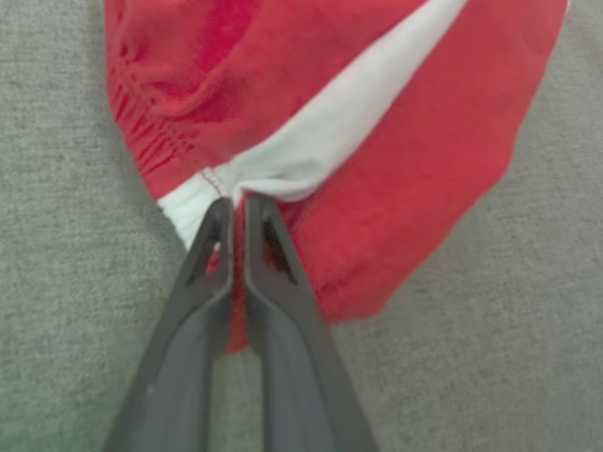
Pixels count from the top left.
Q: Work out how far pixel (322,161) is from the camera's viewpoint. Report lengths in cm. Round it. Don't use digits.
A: Ten centimetres
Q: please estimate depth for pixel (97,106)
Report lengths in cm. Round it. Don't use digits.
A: Eleven centimetres
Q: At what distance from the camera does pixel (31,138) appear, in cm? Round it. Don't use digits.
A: Ten centimetres
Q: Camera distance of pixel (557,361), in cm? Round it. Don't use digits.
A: Fifteen centimetres
